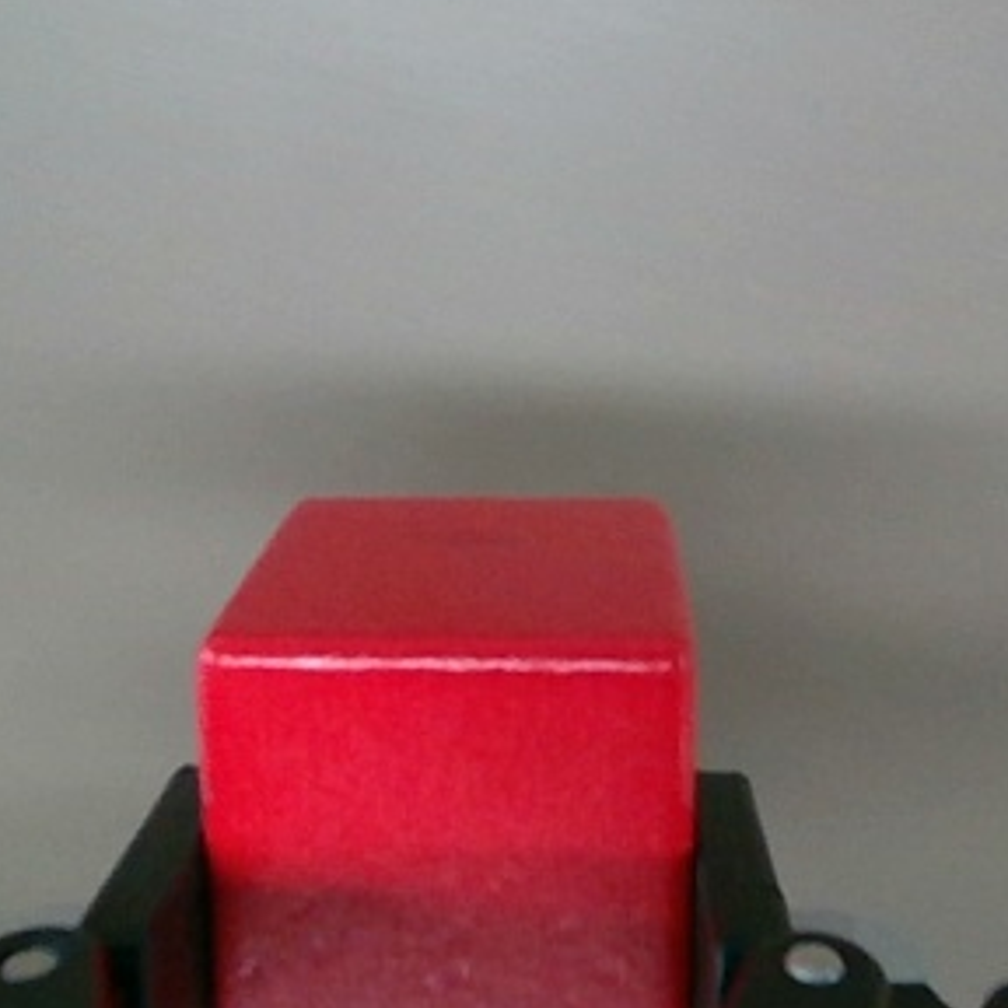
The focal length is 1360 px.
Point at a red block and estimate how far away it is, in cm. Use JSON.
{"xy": [442, 684], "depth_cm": 13.2}
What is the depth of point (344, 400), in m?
0.33
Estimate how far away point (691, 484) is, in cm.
33.8
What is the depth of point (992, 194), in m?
0.33
